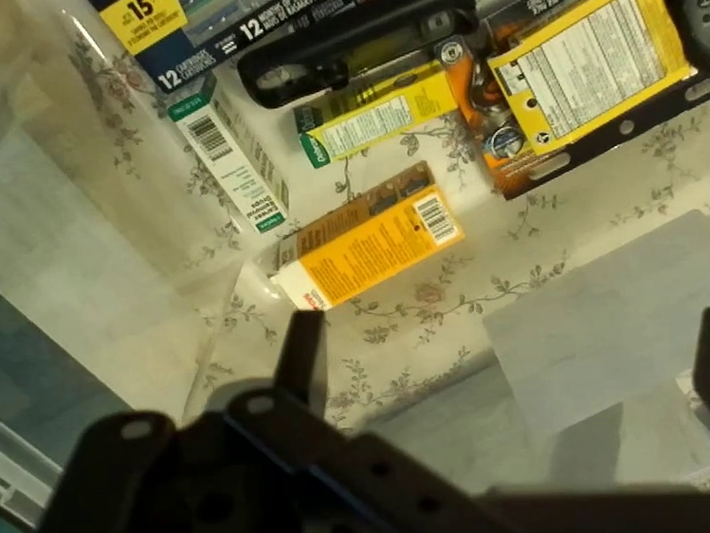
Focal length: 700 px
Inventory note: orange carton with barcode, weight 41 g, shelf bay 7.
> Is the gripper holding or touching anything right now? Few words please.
Nothing visibly held
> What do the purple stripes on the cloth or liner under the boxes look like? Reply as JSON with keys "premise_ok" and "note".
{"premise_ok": false, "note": "The liner has no purple stripes; it is pale with a floral vine pattern."}
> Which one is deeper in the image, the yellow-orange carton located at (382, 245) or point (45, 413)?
yellow-orange carton located at (382, 245)
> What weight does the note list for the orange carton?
The note lists the orange carton at 41 g.
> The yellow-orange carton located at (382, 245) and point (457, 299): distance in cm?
11.1
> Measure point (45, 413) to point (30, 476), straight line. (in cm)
2.7
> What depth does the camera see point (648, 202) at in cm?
53.9
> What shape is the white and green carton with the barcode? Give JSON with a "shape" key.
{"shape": "long rectangular box"}
